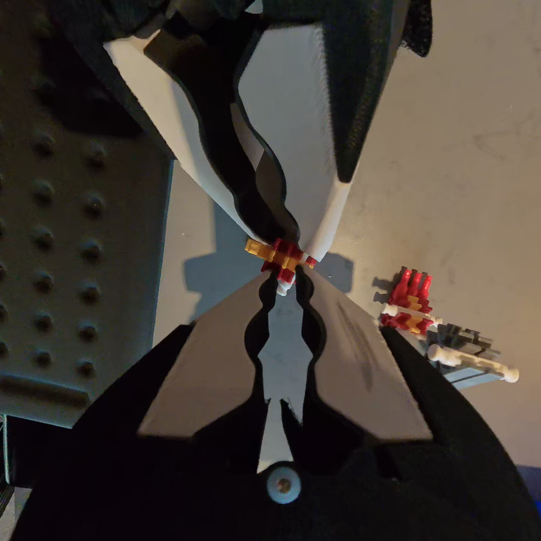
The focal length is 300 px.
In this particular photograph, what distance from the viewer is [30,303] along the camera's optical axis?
0.526 feet

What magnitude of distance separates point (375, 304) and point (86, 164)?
164 mm

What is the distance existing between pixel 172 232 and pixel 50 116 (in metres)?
0.069

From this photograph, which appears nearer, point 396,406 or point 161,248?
point 396,406

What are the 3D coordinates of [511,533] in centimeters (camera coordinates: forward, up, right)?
(4.3, -4.4, 4.0)

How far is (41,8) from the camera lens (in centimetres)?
13.7

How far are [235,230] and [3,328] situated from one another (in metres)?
0.133

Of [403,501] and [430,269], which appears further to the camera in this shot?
[430,269]

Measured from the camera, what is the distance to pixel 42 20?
0.450 ft

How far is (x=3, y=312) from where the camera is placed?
6.39 inches

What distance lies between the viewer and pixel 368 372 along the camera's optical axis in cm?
7.4

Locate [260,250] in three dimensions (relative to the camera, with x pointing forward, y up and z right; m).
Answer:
(0.148, 0.009, -0.004)

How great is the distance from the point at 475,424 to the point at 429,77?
0.161 m

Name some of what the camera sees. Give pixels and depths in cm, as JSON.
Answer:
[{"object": "pale counter", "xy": [469, 134], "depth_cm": 15.4}, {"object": "red-and-white brick build", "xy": [409, 306], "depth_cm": 15.5}]

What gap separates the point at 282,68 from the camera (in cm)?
7.2

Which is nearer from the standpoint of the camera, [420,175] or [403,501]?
[403,501]

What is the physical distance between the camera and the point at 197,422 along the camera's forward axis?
2.50 inches

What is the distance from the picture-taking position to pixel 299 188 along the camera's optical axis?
10.2 centimetres
